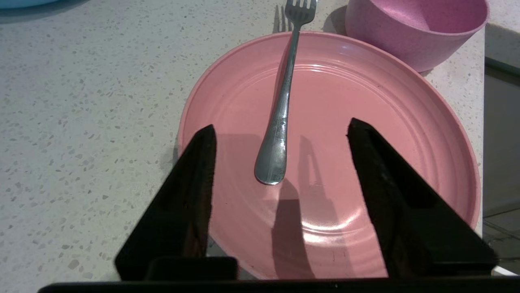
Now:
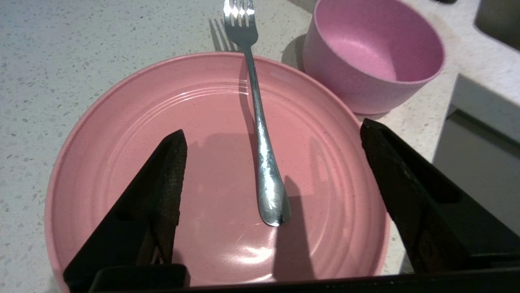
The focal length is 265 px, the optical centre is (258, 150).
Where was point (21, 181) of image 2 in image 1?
[134, 181]
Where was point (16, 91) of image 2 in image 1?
[99, 102]
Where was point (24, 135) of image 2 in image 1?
[121, 140]
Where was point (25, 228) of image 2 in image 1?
hidden
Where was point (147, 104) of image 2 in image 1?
[224, 94]
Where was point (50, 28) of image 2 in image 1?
[107, 40]
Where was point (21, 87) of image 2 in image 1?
[102, 98]
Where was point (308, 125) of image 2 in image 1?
[369, 91]
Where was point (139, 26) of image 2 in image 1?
[186, 25]
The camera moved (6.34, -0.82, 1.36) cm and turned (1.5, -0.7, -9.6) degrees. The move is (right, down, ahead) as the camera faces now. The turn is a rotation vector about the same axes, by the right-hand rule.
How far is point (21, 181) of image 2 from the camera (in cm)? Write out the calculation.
Match in image 1: (134, 181)
Lens distortion: small
Corrected for the turn = (134, 181) rotated by (-1.5, 0.7, 9.6) degrees = (134, 167)
Disparity in x = 134 - 21 = 113 px
Pixels from centre = 134 - 258 = -124 px
Depth = (focal length * move right - pixels from centre * move ahead) / disparity = (265 * 6.34 - (-124) * 1.36) / 113 = (1680.1 - (-168.64)) / 113 = 1848.74 / 113 = 16.4 cm
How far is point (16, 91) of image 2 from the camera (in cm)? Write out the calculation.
Match in image 1: (99, 102)
Lens distortion: small
Corrected for the turn = (99, 102) rotated by (-1.5, 0.7, 9.6) degrees = (114, 84)
Disparity in x = 114 - 16 = 98 px
Pixels from centre = 114 - 258 = -144 px
Depth = (focal length * move right - pixels from centre * move ahead) / disparity = (265 * 6.34 - (-144) * 1.36) / 98 = (1680.1 - (-195.84)) / 98 = 1875.94 / 98 = 19.1 cm
